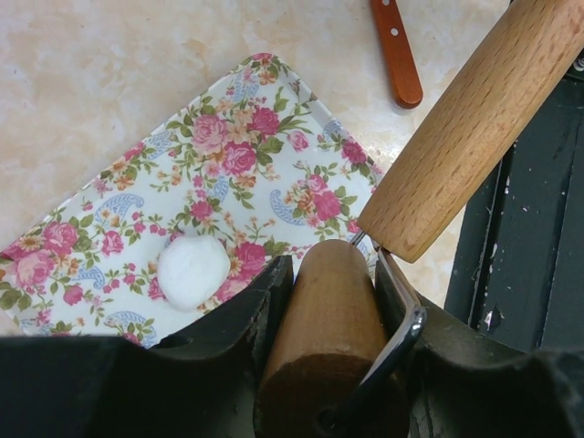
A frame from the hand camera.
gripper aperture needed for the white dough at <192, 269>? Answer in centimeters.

That'd be about 5.7 centimeters.

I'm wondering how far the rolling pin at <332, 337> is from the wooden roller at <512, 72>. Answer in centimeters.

About 8.4 centimeters.

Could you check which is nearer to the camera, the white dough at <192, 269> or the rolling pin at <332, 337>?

The rolling pin is nearer.

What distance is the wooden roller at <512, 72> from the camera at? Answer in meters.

The wooden roller at <512, 72> sits about 0.106 meters away.

